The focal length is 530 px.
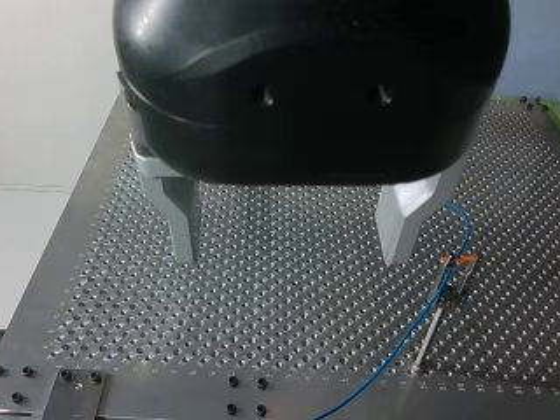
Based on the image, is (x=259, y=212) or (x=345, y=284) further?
(x=259, y=212)

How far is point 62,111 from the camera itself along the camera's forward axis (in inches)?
62.08

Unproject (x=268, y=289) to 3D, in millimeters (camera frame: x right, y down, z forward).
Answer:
(-14, 97, 647)

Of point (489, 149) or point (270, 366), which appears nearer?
point (270, 366)

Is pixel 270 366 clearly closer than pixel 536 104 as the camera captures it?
Yes

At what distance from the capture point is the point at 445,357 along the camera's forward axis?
0.588 metres

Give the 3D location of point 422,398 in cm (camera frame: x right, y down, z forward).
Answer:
(14.5, 19.2, 54.7)

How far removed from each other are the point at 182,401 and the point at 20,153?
1.426 meters

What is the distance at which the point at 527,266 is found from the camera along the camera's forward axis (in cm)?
71.0

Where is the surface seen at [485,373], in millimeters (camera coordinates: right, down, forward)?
(218, 174, 576)

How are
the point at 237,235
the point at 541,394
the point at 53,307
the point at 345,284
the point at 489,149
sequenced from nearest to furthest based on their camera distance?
1. the point at 541,394
2. the point at 53,307
3. the point at 345,284
4. the point at 237,235
5. the point at 489,149

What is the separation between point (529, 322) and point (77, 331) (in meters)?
0.517

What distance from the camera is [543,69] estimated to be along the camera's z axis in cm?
108.0

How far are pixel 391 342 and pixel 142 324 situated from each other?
0.280 metres

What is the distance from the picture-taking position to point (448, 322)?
62.7 centimetres

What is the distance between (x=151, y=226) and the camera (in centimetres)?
71.9

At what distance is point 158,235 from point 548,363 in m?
0.488

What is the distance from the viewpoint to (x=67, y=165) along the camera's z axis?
170.8 cm

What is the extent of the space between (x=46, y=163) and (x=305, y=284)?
4.392 feet

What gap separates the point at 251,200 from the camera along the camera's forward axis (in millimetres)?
780

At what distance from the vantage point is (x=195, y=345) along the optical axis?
575 mm

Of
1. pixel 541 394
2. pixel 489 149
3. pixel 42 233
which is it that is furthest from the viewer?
pixel 42 233

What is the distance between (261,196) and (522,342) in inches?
15.21
